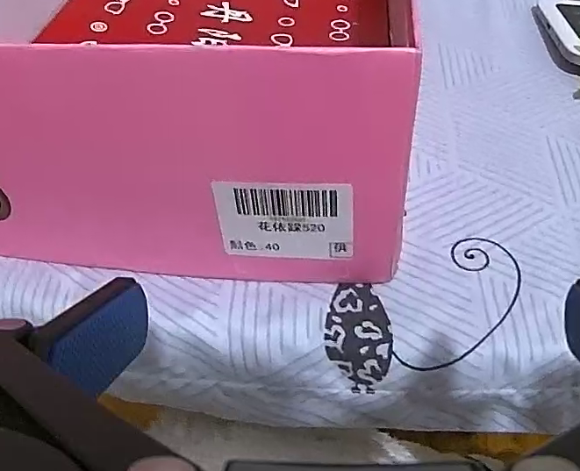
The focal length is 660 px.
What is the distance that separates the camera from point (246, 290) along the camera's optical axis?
283 mm

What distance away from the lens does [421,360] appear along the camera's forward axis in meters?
0.26

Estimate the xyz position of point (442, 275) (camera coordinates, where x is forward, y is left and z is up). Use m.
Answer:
(0.281, -0.066, -0.018)

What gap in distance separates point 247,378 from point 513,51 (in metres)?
0.28

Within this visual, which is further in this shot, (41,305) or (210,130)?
(41,305)

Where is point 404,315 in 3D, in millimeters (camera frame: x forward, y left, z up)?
(268, -47, -34)

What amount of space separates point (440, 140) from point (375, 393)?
151 mm

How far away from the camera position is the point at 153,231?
0.895 ft

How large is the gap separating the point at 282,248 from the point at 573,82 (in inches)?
9.25

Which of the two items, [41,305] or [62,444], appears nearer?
[62,444]

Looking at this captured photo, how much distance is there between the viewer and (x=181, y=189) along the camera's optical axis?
25.2cm

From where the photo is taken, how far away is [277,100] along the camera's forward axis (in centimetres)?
21.4

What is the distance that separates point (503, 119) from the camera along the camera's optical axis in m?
0.36

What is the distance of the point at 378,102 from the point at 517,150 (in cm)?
15.6

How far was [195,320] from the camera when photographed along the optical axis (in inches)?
10.77

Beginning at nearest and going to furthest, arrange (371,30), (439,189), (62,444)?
1. (62,444)
2. (439,189)
3. (371,30)

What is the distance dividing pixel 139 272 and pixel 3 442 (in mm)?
229

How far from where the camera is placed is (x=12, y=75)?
221 millimetres

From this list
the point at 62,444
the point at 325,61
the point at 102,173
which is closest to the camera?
the point at 62,444

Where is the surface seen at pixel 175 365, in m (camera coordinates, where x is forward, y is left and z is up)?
(0.275, 0.049, -0.056)

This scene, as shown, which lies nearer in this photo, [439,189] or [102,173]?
[102,173]

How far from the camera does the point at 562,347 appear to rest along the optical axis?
251mm

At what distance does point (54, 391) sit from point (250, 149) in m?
0.16
